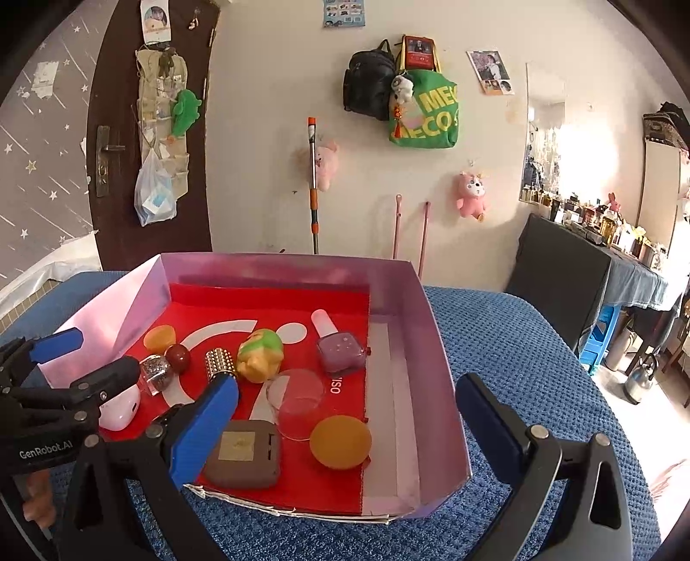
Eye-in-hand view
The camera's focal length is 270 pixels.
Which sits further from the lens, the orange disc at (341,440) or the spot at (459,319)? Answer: the spot at (459,319)
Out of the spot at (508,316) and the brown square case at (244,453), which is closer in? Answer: the brown square case at (244,453)
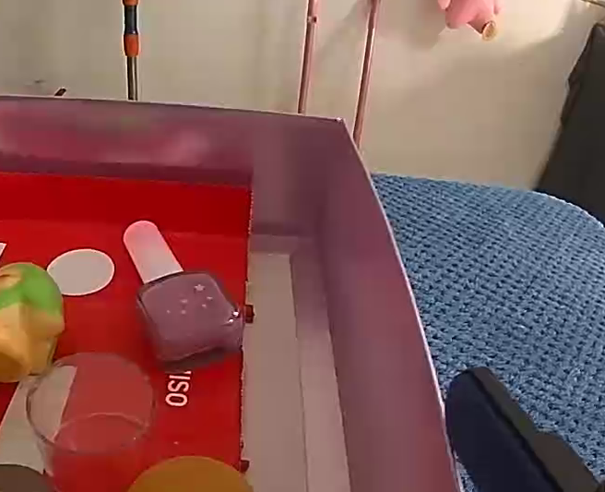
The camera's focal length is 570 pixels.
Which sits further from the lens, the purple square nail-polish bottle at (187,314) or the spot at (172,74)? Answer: the spot at (172,74)
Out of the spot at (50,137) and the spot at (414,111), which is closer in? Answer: the spot at (50,137)
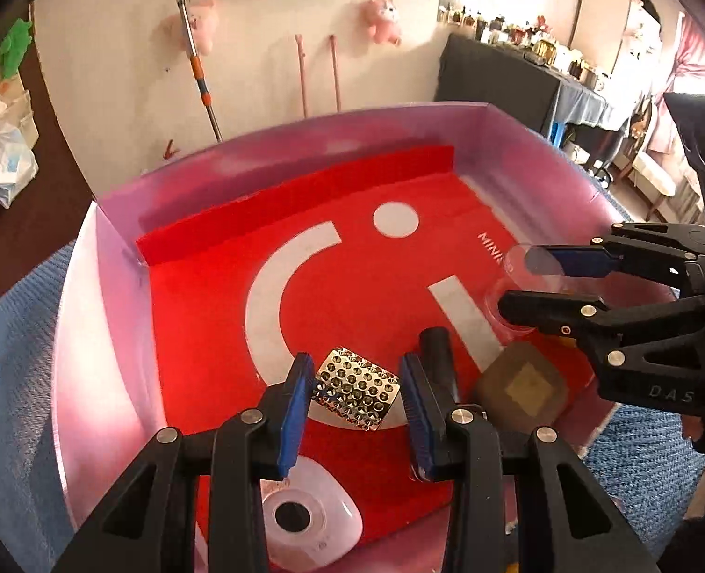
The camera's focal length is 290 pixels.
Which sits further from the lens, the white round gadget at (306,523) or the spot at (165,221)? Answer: the spot at (165,221)
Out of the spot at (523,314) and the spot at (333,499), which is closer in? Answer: the spot at (333,499)
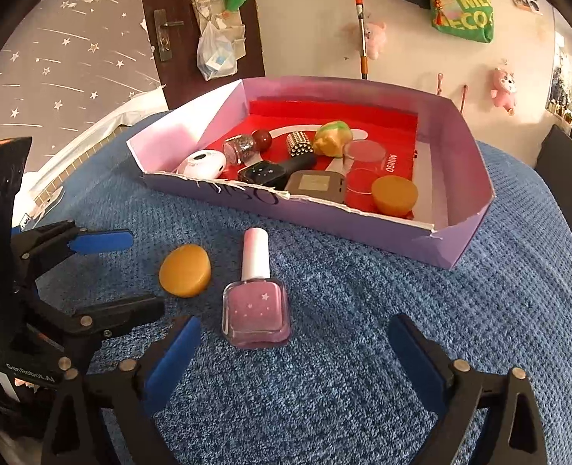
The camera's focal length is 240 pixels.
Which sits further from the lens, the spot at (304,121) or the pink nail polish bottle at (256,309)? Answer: the spot at (304,121)
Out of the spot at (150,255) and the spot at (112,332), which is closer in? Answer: the spot at (112,332)
